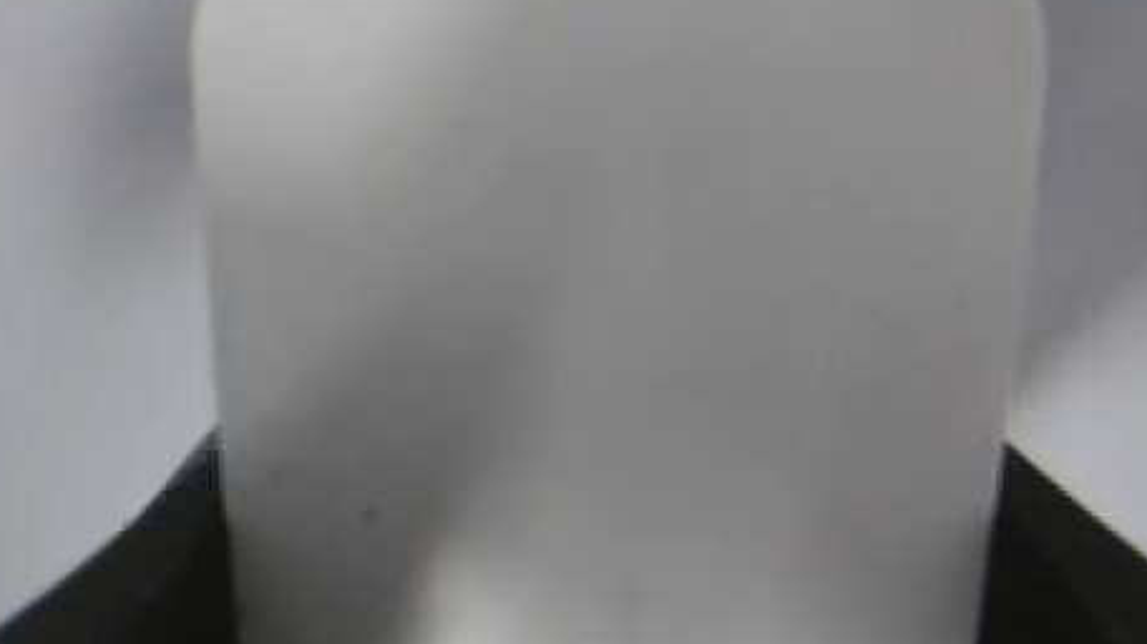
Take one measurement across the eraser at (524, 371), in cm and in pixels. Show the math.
Physical span ~ 6.1 cm
Endpoints: (215, 371), (1012, 371)
Span in pixels = 1012 - 215 = 797 px
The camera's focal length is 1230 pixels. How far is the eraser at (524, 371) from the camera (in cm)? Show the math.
Depth = focal length * physical span / span in pixels = 1230 * 6.1 / 797 = 9.4 cm
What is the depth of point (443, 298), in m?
0.09
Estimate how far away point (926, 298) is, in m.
0.09
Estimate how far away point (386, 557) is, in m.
0.10
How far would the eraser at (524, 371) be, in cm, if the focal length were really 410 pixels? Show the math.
Depth = focal length * physical span / span in pixels = 410 * 6.1 / 797 = 3.1 cm
